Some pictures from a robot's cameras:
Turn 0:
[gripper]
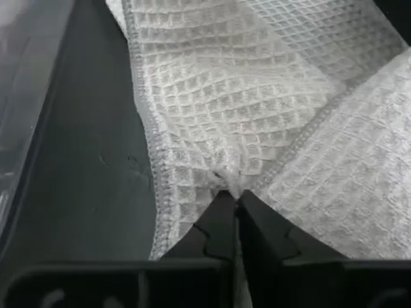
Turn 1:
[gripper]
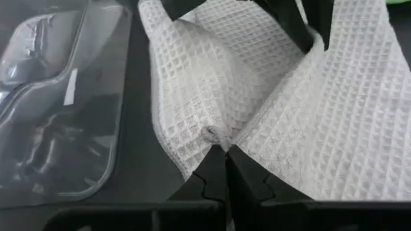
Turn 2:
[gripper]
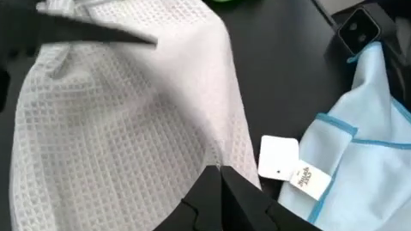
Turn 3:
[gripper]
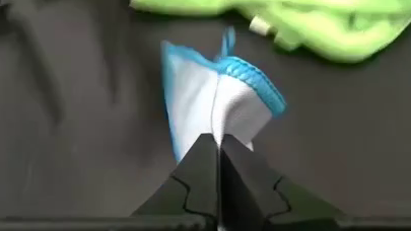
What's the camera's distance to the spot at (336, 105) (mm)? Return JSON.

{"estimate_mm": 270}

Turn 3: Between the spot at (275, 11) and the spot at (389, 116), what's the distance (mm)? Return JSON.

{"estimate_mm": 121}

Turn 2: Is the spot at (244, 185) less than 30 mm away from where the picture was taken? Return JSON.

{"estimate": false}

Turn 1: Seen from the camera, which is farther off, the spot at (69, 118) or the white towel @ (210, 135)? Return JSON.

{"estimate": "spot at (69, 118)"}

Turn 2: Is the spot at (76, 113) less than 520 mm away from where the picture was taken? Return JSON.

{"estimate": true}

